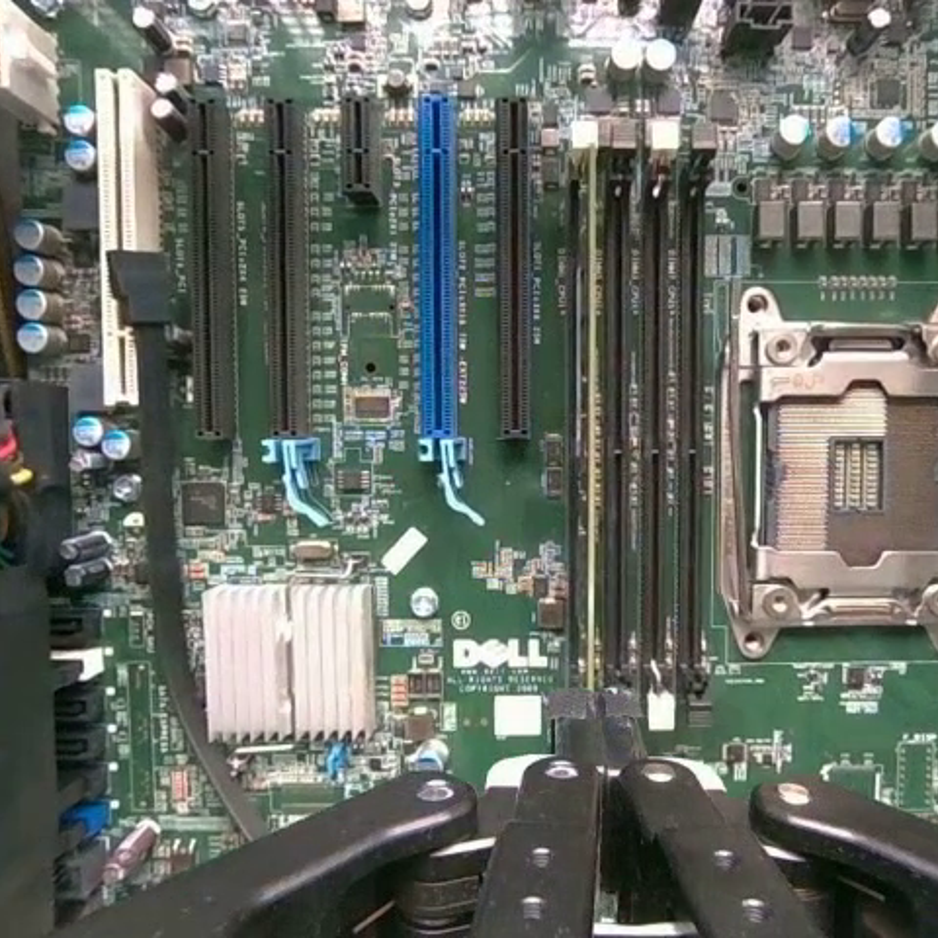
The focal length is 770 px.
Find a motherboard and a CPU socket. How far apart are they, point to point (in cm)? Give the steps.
Motherboard: pixel (684, 497), depth ≈ 21.3 cm
CPU socket: pixel (854, 425), depth ≈ 21.3 cm
Difference in the image plane ≈ 5.1 cm
Depth difference = 21.3 - 21.3 = 0.0 cm
Total distance = √(difference in the image plane² + depth difference²) = √(5.1² + 0.0²) = 5.1 cm
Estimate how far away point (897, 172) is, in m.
0.212
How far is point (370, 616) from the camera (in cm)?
21.4
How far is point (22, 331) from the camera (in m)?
0.203
